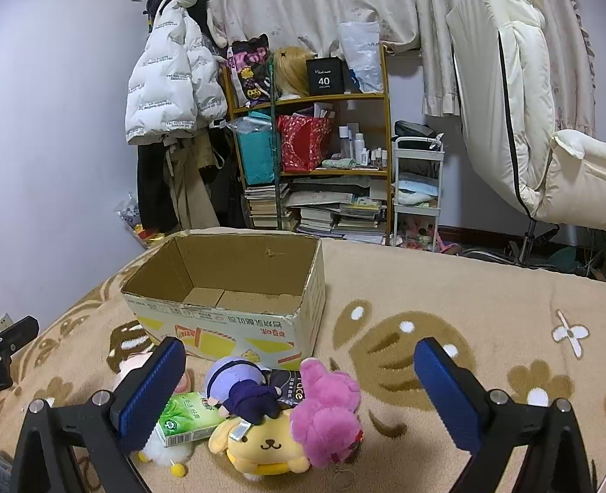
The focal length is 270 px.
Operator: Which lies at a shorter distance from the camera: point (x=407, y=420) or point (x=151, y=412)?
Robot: Should be point (x=151, y=412).
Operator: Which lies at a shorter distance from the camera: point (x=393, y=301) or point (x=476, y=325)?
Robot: Should be point (x=476, y=325).
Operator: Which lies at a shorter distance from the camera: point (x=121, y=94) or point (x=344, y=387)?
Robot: Should be point (x=344, y=387).
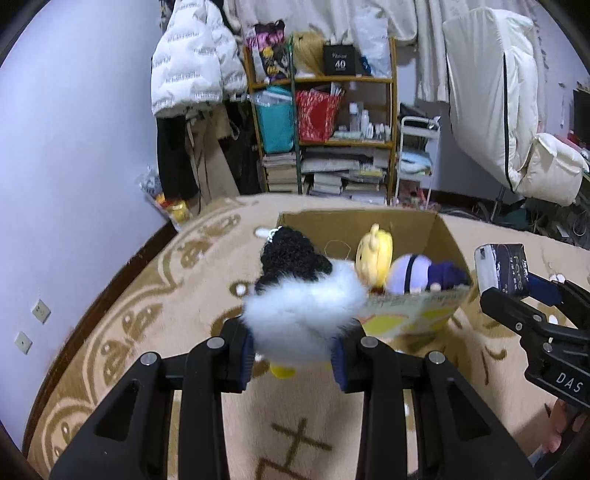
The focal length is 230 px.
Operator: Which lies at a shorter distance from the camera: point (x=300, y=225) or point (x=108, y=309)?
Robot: Should be point (x=300, y=225).
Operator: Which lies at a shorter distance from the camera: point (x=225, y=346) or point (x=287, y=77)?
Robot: Should be point (x=225, y=346).
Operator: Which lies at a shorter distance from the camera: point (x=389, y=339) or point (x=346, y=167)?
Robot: Should be point (x=389, y=339).
